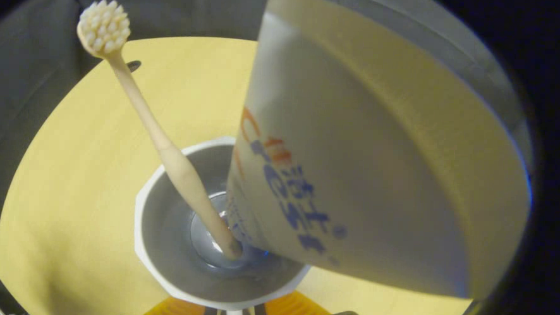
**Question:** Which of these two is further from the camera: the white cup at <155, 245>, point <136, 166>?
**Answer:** Point <136, 166>.

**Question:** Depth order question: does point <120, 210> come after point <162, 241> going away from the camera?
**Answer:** Yes.

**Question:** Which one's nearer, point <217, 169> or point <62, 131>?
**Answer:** Point <217, 169>.

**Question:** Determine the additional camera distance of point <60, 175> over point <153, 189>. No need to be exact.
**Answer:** 0.10 m.

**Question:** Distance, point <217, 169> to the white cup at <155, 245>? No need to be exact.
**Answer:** 0.06 m.

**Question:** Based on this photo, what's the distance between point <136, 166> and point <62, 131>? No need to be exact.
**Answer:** 0.24 m.

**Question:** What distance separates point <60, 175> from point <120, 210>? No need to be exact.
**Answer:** 0.16 m.

